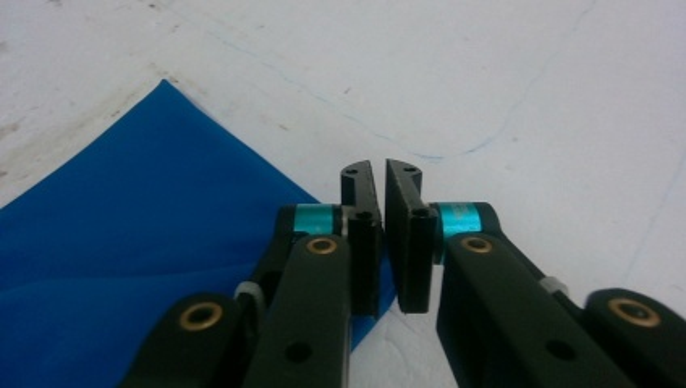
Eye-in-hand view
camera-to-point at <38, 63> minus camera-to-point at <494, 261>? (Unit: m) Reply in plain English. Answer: From the camera, the point at <38, 63> is more distant than the point at <494, 261> by 0.149m.
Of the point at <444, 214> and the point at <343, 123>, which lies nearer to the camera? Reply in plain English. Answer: Depth-wise, of the point at <444, 214> and the point at <343, 123>, the nearer is the point at <444, 214>.
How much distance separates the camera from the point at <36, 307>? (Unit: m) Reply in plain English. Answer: In this image, the depth of the point at <36, 307> is roughly 0.144m.
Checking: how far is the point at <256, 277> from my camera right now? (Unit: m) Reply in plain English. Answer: Measured from the camera, the point at <256, 277> is 0.073m away.
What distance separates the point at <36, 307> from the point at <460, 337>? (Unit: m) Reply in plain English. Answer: As the crow flies, the point at <36, 307> to the point at <460, 337> is 0.169m.
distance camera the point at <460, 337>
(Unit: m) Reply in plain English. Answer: Looking through the camera, the point at <460, 337> is about 0.068m away.
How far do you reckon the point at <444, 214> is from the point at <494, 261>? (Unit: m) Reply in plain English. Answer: In the real scene, the point at <444, 214> and the point at <494, 261> are separated by 0.021m, point to point.
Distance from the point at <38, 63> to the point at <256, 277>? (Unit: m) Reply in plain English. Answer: The Euclidean distance from the point at <256, 277> to the point at <38, 63> measures 0.244m.
